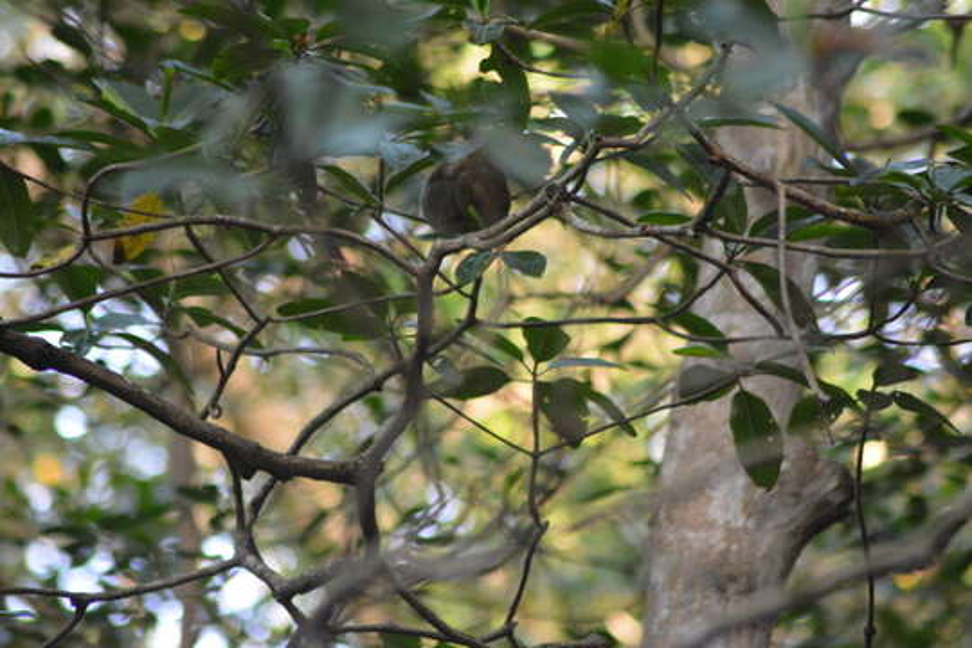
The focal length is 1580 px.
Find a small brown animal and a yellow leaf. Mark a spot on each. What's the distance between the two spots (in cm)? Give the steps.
Small brown animal: at (465, 195), depth ≈ 143.7 cm
Yellow leaf: at (134, 220), depth ≈ 146.0 cm
Gap in the image plane ≈ 30.7 cm
Depth gap = 146.0 - 143.7 = 2.3 cm
Distance = √(gap in the image plane² + depth gap²) = √(30.7² + 2.3²) = 30.8 cm
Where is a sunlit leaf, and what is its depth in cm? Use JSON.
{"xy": [756, 438], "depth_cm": 141.4}
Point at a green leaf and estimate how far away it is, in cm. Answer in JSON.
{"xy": [335, 317], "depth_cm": 141.2}
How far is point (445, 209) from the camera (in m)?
1.46
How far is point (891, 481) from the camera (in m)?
1.98
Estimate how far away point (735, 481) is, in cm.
159.3
